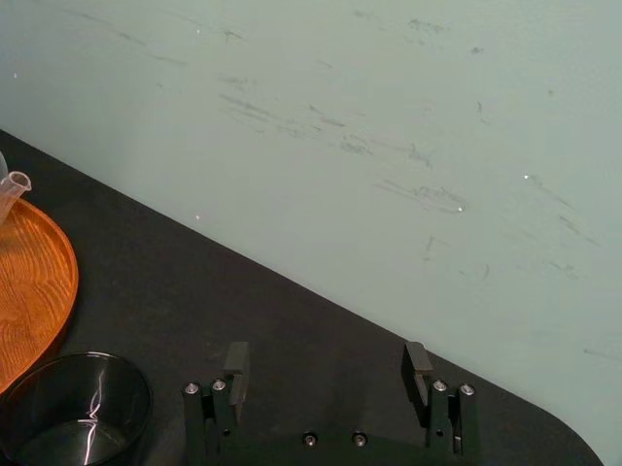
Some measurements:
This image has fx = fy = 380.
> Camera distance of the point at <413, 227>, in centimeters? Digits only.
39.3
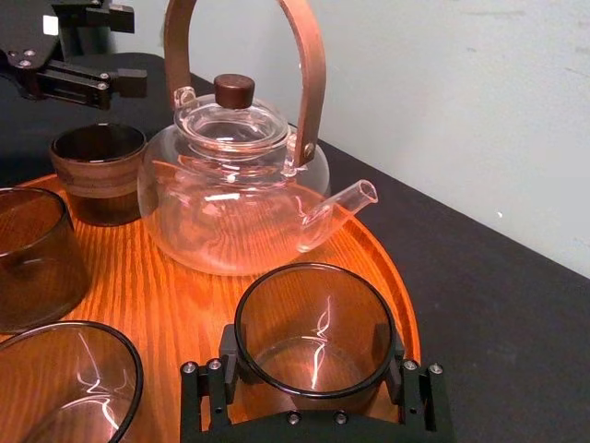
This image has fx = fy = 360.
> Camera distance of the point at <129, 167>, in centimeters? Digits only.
27.0
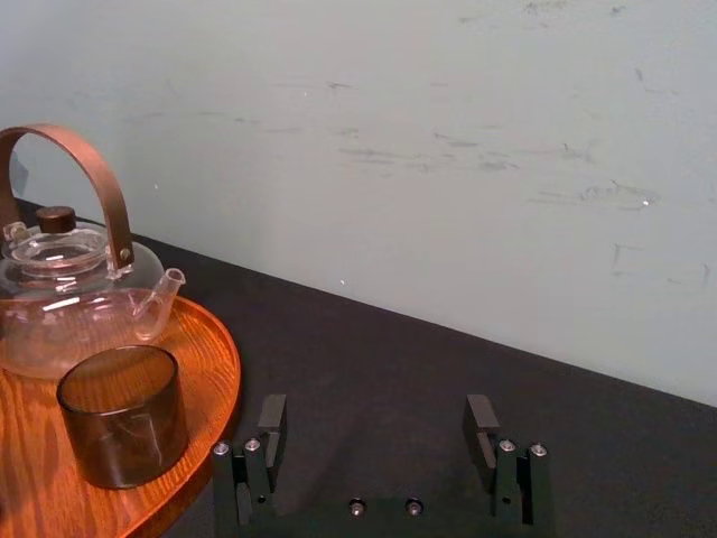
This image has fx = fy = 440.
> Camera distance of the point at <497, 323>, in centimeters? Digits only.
43.7
